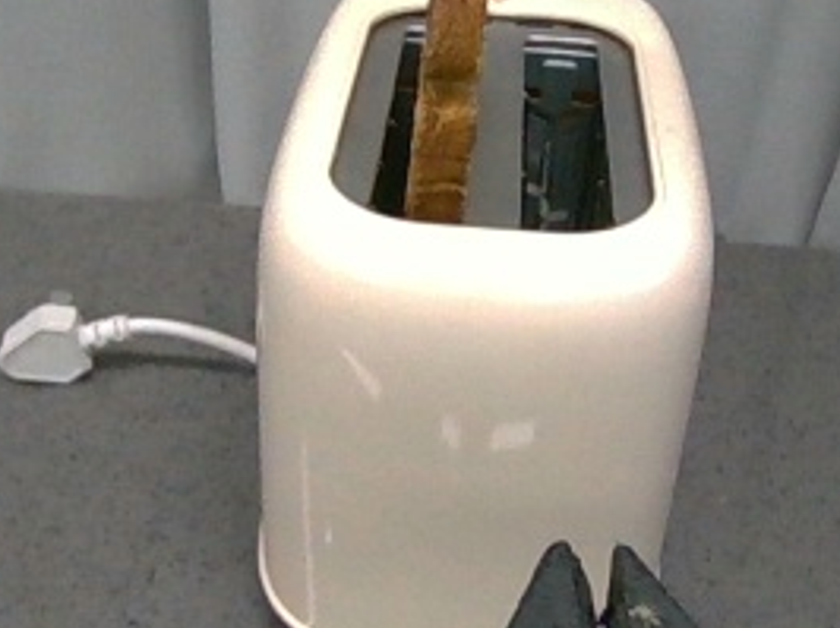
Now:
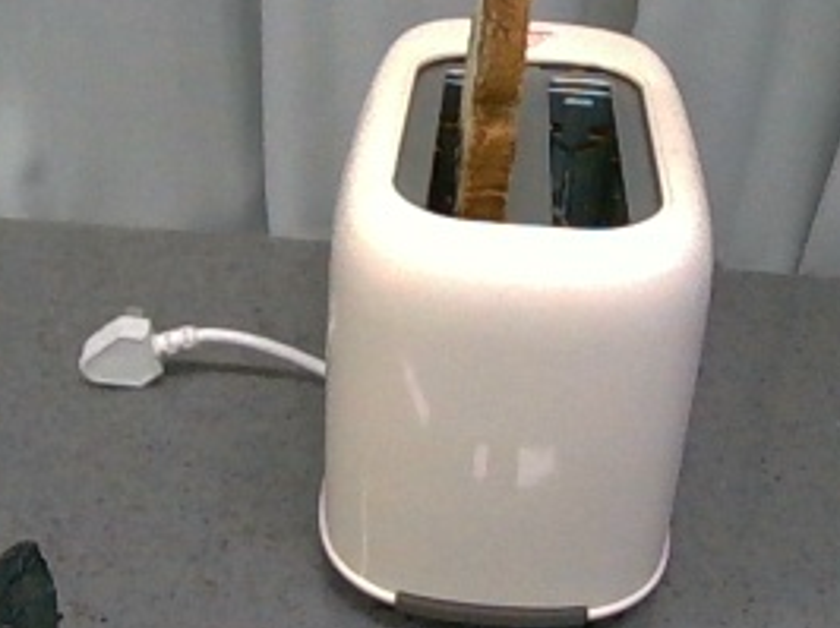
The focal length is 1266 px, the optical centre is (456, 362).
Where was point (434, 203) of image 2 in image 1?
[380, 199]
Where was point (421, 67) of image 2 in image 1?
[375, 25]
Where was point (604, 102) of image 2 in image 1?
[590, 65]
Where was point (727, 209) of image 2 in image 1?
[731, 177]
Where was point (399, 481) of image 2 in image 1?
[341, 521]
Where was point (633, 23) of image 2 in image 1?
out of view
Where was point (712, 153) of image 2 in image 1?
[714, 114]
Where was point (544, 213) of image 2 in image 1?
[512, 208]
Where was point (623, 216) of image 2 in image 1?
[607, 210]
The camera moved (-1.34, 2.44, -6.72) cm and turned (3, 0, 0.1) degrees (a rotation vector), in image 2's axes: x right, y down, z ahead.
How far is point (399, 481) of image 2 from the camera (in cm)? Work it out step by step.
In image 1: (341, 521)
Lens distortion: small
Corrected for the turn = (341, 521) rotated by (-3, 0, -0.1) degrees = (340, 589)
Disparity in y = 589 - 481 = 108 px
Pixels from centre = 589 - 362 = 227 px
Depth = (focal length · move down - pixels from centre · move ahead) / disparity = (1266 · 2.44 - 227 · (-6.72)) / 108 = (3089.04 - (-1525.44)) / 108 = 4614.48 / 108 = 42.7 cm
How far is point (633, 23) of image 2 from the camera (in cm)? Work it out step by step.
In image 1: out of view, so can't triangulate
Depth ≈ 65.4 cm
